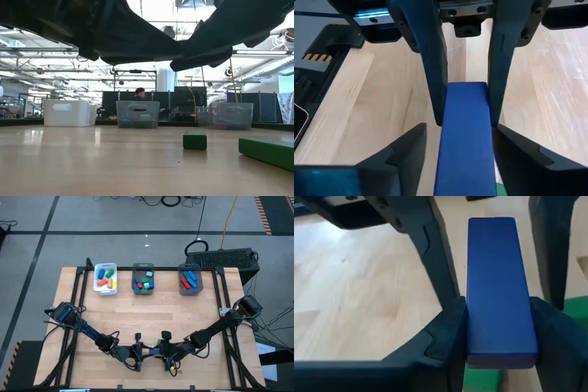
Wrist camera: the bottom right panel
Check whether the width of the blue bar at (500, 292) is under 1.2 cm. No
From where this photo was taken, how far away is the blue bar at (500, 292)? Approx. 10.0 cm
